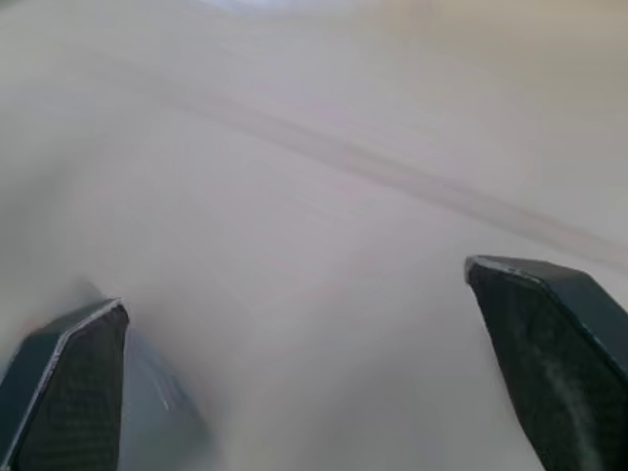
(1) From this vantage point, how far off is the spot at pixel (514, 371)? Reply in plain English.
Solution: The camera is separated from the spot at pixel (514, 371) by 9 centimetres.
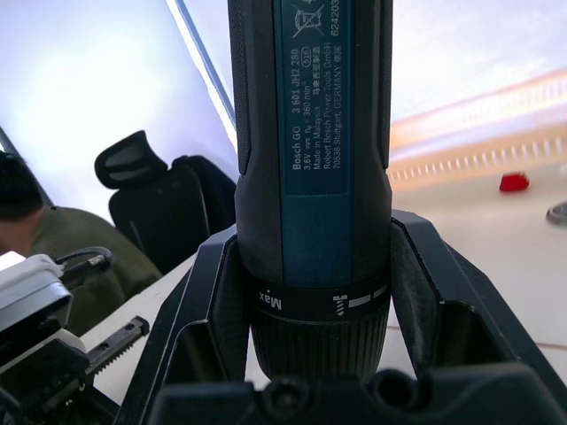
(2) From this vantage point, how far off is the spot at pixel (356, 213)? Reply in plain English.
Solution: The camera is separated from the spot at pixel (356, 213) by 7 centimetres.
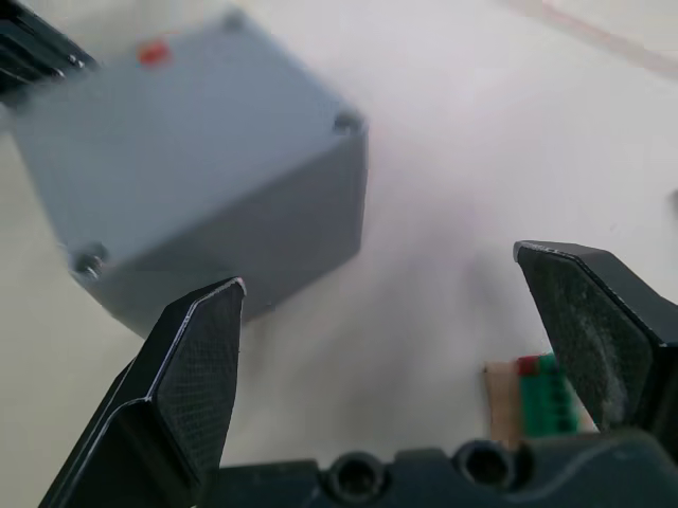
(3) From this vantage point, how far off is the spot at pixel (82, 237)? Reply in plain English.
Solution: The camera is separated from the spot at pixel (82, 237) by 9 centimetres.
